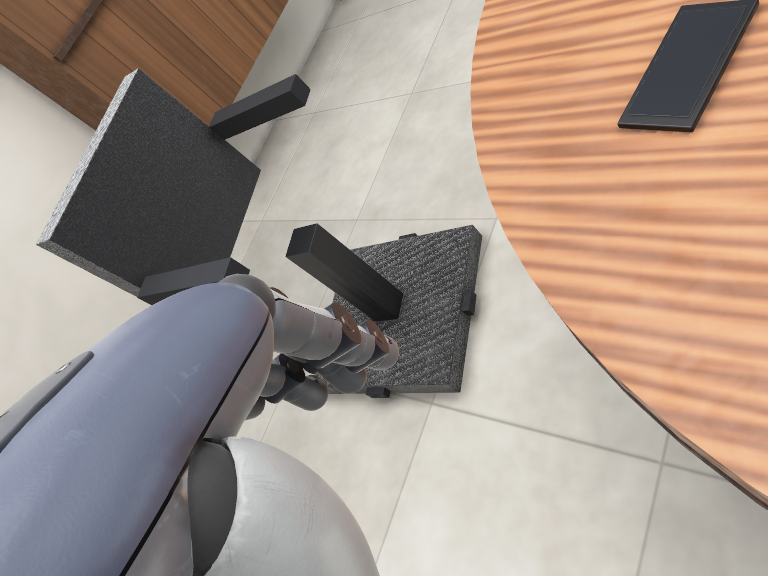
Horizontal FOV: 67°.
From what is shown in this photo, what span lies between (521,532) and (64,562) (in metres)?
1.257

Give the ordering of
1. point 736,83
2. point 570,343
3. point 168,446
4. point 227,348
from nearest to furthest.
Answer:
point 168,446 → point 227,348 → point 736,83 → point 570,343

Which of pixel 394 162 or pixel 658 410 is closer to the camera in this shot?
pixel 658 410

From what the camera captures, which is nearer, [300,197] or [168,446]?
[168,446]

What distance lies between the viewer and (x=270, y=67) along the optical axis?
2677 mm

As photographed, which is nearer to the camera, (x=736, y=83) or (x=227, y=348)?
(x=227, y=348)

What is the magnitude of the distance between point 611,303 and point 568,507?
81.0 cm

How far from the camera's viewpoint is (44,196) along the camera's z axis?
6.640 ft

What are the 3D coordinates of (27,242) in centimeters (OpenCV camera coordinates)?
(-122.6, -15.6, 199.5)

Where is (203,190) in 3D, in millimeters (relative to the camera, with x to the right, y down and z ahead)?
(-431, -233, 1385)

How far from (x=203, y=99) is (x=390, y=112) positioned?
0.687 meters

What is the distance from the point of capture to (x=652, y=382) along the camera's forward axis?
0.443m

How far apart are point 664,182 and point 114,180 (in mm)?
1074

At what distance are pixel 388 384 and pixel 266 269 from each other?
0.881 meters

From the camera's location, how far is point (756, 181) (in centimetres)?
46.9

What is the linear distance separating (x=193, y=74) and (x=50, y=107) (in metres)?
0.500

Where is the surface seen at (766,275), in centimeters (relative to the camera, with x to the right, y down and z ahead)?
(28.4, -0.9, 43.1)

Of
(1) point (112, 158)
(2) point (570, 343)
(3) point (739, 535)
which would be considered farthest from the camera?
(2) point (570, 343)

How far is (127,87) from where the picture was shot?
1263mm

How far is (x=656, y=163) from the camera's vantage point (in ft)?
1.742

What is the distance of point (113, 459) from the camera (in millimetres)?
81

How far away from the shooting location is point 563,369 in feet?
4.271

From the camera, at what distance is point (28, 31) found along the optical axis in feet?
5.553
